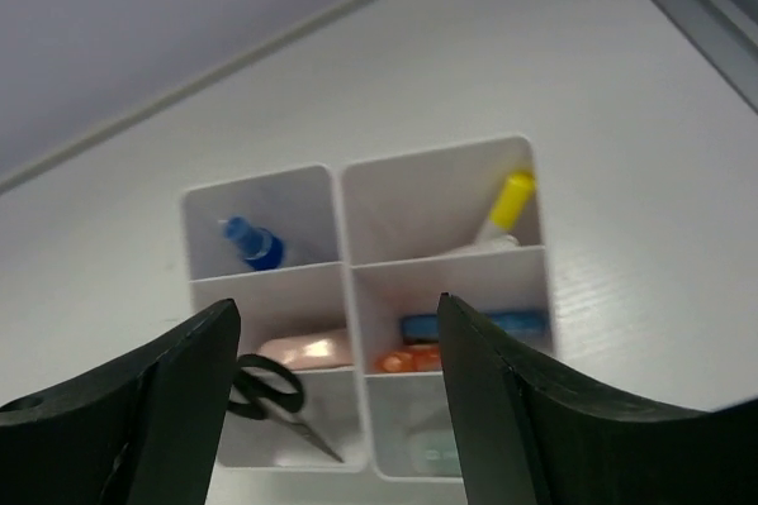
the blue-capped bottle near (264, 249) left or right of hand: Left
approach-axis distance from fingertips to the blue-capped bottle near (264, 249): 0.097 meters
